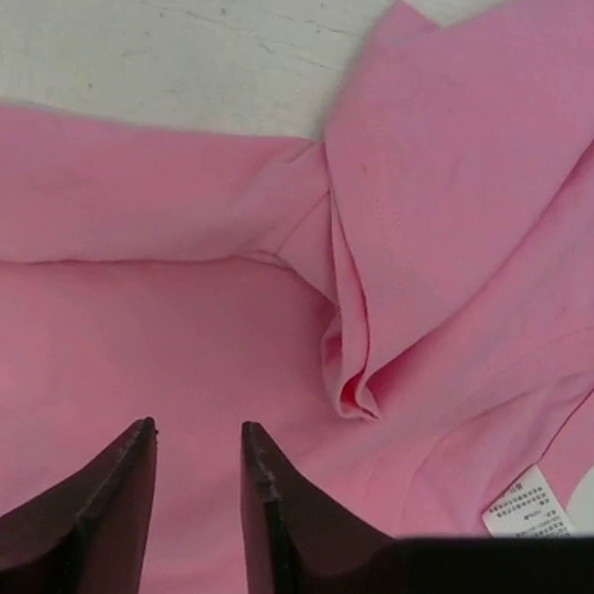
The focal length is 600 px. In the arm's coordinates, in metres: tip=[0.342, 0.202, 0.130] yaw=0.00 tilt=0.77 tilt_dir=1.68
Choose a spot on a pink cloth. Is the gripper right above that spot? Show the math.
Pink cloth: at (491, 225)
Where the gripper would land: (235, 376)
Gap right in the picture ≈ 0.094 m
Gap up in the picture ≈ 0.061 m
Picture right, in the arm's axes = (cos(yaw), sin(yaw)) = (cos(0.00), sin(0.00)) = (1.000, 0.000)
Picture up, in the arm's axes = (-sin(yaw), cos(yaw)) = (0.000, 1.000)
Move = gap right * picture right + gap up * picture up = 0.094 * (1.000, 0.000) + 0.061 * (0.000, 1.000) = (0.094, 0.061) m
Goal = tip + move = (0.342, 0.202) + (0.094, 0.061) = (0.436, 0.263) m
Length of the move = sqrt(0.094^2 + 0.061^2) = 0.112 m
Lined up (within 0.02 m)? 0.112 >= 0.02, so no
